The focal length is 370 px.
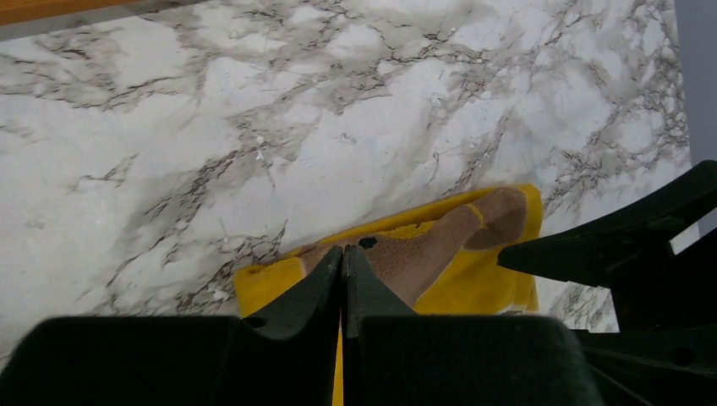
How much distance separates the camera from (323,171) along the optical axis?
24.4 cm

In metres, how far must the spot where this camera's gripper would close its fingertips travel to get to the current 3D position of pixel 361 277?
0.04

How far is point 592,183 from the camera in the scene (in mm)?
405

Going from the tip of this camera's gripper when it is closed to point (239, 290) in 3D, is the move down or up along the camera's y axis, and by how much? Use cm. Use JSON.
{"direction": "down", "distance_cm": 2.9}

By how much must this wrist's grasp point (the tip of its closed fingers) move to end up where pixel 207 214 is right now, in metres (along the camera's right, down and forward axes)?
(-0.081, -0.015, 0.061)

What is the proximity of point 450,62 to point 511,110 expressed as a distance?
0.265 feet

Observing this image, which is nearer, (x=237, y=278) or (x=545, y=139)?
(x=237, y=278)

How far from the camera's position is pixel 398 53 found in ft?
0.88

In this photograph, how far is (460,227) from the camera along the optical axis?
0.26m

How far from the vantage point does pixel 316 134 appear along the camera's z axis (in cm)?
24.0

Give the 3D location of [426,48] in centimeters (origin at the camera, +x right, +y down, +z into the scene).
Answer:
(5.0, -12.2, 28.0)

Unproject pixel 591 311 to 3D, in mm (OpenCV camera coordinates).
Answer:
(267, 121, 421)

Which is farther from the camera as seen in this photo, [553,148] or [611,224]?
[553,148]

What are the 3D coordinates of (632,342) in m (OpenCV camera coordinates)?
(0.124, 0.062, 0.166)

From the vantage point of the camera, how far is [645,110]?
1.495 feet

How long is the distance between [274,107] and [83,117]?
0.10m

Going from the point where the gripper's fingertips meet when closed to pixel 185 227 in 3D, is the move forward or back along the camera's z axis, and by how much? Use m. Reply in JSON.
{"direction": "forward", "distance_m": 0.055}

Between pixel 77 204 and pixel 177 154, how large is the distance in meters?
0.05

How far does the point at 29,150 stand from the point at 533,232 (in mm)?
325

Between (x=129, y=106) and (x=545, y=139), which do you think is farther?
(x=545, y=139)

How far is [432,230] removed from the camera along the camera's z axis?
25.3cm

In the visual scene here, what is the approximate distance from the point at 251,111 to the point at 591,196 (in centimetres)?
37.6

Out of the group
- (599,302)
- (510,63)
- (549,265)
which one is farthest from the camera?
(599,302)

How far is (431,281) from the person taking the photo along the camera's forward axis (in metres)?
0.26

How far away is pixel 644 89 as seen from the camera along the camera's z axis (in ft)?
1.49

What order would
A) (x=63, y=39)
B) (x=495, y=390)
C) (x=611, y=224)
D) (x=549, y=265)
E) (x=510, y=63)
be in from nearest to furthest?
(x=495, y=390) < (x=63, y=39) < (x=611, y=224) < (x=549, y=265) < (x=510, y=63)

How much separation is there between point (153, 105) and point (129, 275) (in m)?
0.09
